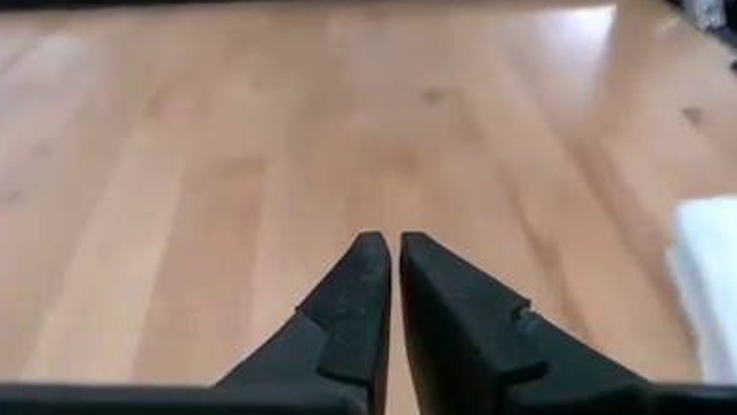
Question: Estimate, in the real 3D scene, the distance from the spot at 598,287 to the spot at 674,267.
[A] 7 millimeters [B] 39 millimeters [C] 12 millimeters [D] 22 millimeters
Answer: B

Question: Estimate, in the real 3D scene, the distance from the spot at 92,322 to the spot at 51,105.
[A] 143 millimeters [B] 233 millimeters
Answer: B

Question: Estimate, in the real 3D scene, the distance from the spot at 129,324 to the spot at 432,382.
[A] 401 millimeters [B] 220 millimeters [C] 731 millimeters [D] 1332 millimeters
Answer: B

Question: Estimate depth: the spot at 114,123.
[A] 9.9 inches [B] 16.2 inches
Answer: B

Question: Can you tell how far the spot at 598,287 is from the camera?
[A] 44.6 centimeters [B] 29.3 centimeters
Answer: B

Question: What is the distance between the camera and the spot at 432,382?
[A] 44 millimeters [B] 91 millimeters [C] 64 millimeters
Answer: B

